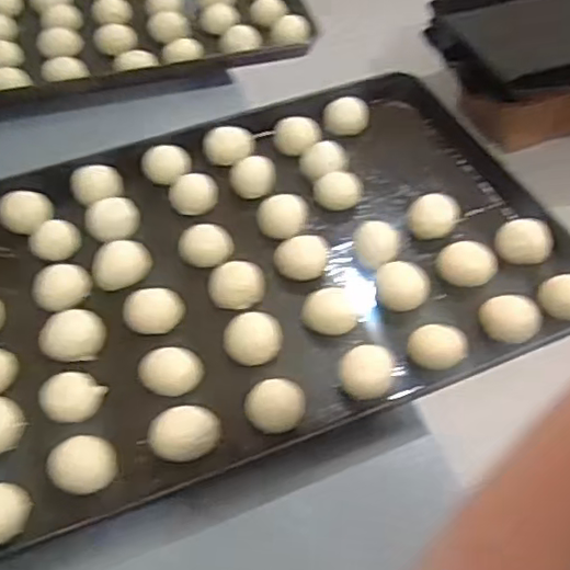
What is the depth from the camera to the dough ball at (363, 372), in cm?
57.6
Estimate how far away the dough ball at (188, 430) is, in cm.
54.1
